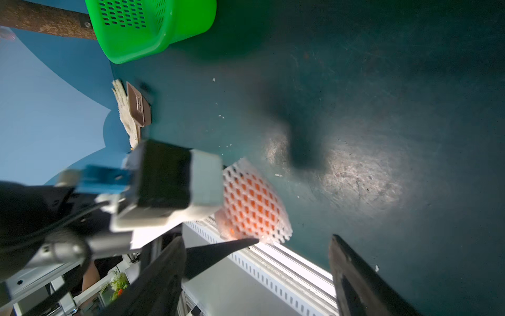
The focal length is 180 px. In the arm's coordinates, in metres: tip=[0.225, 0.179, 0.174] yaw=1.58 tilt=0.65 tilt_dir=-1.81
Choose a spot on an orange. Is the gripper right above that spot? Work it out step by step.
Orange: at (252, 199)
Where the gripper would land: (334, 156)
Offset right in the picture ≈ -0.041 m
Offset up in the picture ≈ -0.014 m
Picture right, in the arm's axes = (cos(yaw), sin(yaw)) = (cos(1.58), sin(1.58)) = (-0.009, 1.000)
Picture up, in the arm's axes = (-sin(yaw), cos(yaw)) = (-1.000, -0.009)
Move = offset right * picture right + offset up * picture up = -0.041 * (-0.009, 1.000) + (-0.014) * (-1.000, -0.009) = (0.014, -0.041) m
Target = tip + move = (0.225, 0.179) + (0.014, -0.041) = (0.239, 0.138) m
Length of the move = sqrt(0.014^2 + (-0.041)^2) = 0.043 m
Lined up (within 0.02 m)? 0.043 >= 0.02, so no
